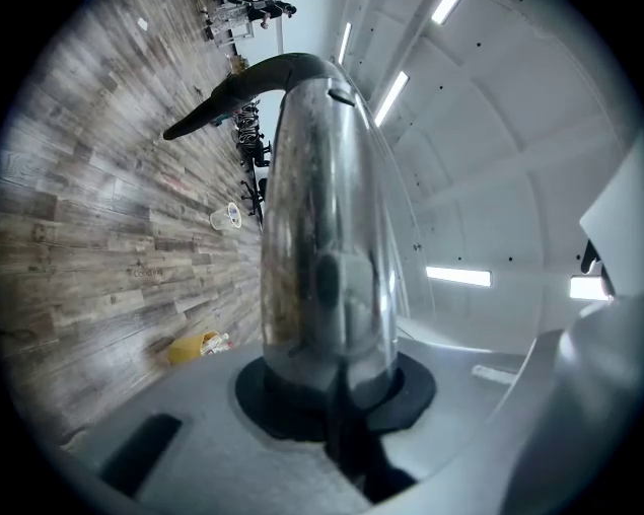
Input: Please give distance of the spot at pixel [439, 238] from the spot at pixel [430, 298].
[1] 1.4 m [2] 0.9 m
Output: [1]
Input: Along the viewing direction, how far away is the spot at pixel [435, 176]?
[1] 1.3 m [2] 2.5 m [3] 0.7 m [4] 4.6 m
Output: [2]
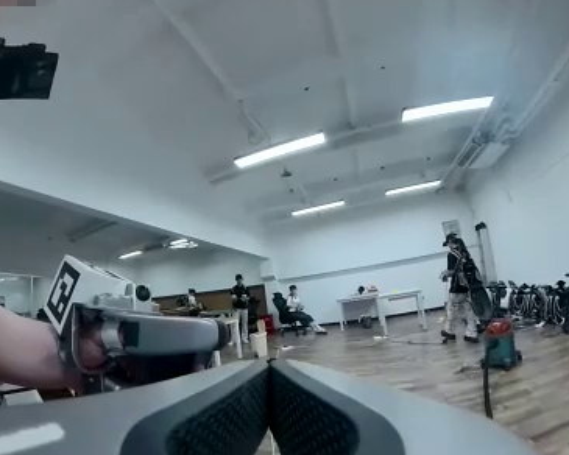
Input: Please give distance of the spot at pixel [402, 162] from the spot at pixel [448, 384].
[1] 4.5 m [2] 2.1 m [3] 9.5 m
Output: [1]
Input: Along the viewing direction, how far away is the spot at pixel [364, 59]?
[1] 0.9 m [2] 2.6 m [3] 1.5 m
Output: [2]
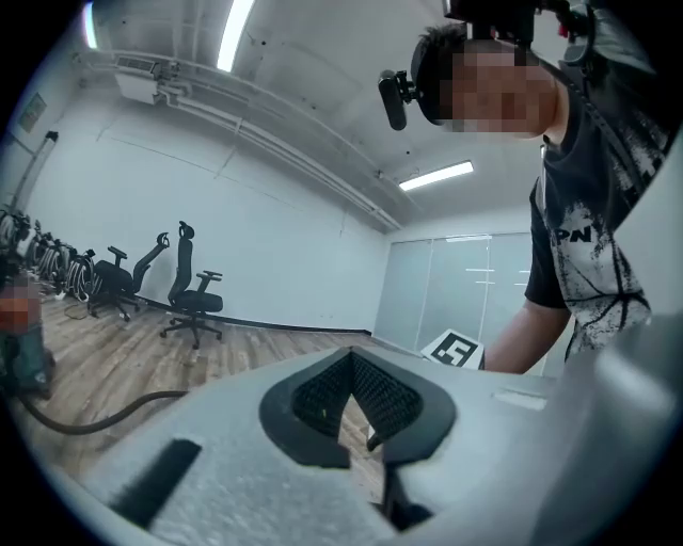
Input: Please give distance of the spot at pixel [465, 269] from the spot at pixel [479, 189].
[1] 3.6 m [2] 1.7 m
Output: [2]
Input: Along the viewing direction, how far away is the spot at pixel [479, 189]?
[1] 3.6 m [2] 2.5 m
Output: [2]
